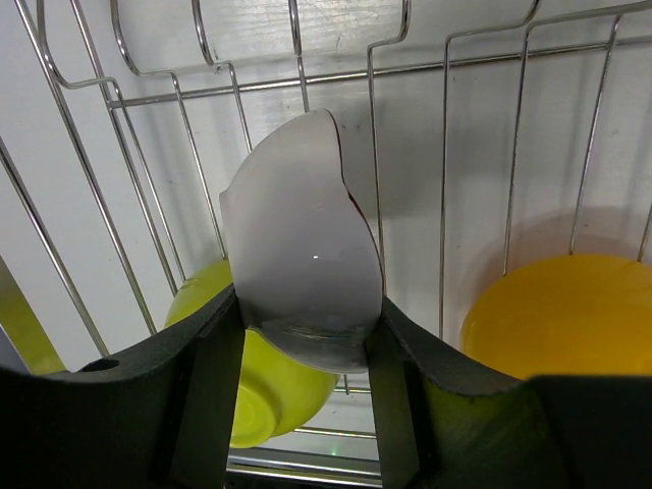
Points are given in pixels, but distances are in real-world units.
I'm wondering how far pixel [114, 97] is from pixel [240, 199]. Approximately 15.2 cm.
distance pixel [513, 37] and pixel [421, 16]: Approximately 4.2 cm.
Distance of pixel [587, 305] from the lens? Approximately 16.5 cm.
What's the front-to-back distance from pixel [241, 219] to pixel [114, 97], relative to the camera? Approximately 9.9 cm.
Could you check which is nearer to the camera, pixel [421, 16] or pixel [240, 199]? Pixel [240, 199].
